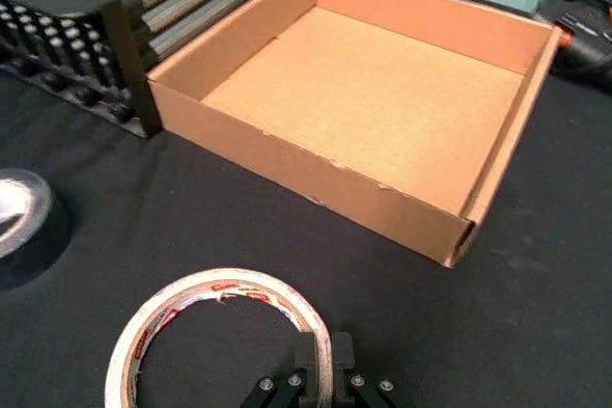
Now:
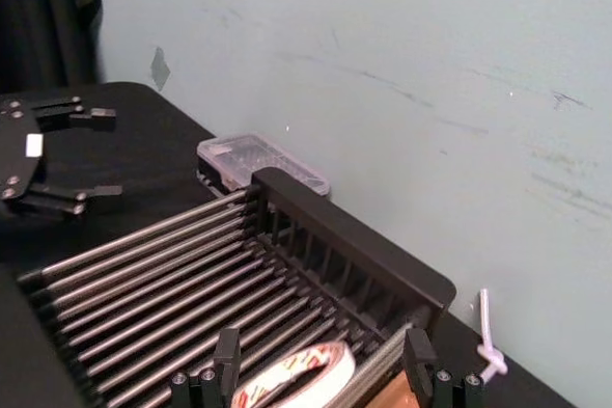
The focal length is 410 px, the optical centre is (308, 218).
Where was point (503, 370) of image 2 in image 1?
out of view
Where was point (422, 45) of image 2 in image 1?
out of view
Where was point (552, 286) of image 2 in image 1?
out of view
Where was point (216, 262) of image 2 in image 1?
out of view
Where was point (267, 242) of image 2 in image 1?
out of view
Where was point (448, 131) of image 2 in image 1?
out of view
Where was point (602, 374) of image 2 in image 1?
out of view
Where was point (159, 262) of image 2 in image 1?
out of view
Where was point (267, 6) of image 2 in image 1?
out of view
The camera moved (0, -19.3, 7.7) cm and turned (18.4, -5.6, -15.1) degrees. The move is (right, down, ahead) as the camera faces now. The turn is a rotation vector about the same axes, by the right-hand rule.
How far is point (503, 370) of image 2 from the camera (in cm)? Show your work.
Same point in image 1: out of view, so can't triangulate
Depth ~ 34.3 cm
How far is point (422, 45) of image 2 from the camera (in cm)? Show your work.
Same point in image 1: out of view, so can't triangulate
Depth ~ 34.6 cm
